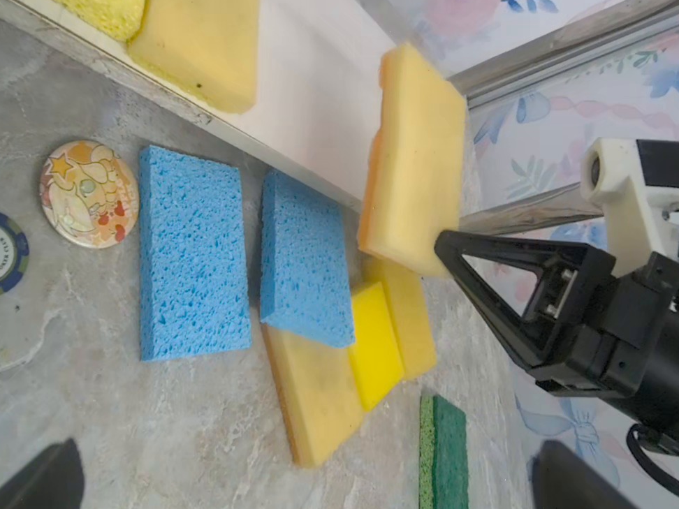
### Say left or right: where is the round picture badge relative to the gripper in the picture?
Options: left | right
left

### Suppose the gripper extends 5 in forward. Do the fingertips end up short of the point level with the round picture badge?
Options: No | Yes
Yes

